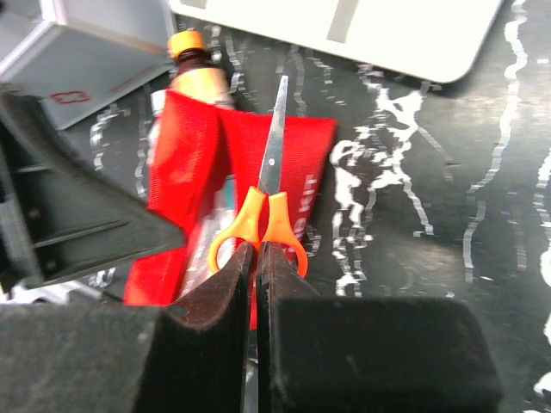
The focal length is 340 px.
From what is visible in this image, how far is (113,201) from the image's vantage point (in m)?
0.189

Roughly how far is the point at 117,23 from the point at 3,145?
159 mm

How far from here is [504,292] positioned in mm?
211

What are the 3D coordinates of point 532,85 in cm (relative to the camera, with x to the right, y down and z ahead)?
(14.6, -7.0, 19.0)

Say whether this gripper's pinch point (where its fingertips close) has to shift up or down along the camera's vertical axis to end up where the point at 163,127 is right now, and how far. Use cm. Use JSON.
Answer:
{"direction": "up", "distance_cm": 5.8}

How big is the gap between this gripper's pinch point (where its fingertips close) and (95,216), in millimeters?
102

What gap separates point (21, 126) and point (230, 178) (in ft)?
0.345

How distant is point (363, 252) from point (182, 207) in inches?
5.46

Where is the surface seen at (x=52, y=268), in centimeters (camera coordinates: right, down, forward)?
(-12.3, 3.2, 18.5)

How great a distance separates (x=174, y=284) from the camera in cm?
21.6

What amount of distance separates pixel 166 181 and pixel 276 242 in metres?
0.079

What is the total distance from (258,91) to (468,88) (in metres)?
0.157

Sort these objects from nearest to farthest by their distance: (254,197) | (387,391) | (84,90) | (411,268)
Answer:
1. (387,391)
2. (254,197)
3. (411,268)
4. (84,90)

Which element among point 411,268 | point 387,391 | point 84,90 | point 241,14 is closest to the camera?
point 387,391

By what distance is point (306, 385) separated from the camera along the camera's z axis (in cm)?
2.9

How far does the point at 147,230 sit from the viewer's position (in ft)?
0.657

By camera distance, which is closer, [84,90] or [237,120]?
[237,120]

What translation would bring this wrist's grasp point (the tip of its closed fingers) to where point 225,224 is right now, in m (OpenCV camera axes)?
(-0.024, -0.007, 0.063)

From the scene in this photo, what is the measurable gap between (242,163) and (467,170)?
14.3 centimetres

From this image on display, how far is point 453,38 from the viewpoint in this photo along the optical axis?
0.205 metres

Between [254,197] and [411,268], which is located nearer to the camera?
[254,197]

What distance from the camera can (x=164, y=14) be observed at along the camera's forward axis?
0.311 meters

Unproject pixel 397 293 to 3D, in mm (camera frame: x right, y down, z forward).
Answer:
(89, 61, 247)

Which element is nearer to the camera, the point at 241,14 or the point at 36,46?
the point at 36,46

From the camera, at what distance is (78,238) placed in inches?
7.49

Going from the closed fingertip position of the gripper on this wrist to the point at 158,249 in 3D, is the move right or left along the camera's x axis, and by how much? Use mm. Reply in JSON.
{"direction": "left", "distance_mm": 63}

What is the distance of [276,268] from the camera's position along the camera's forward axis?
0.106 meters
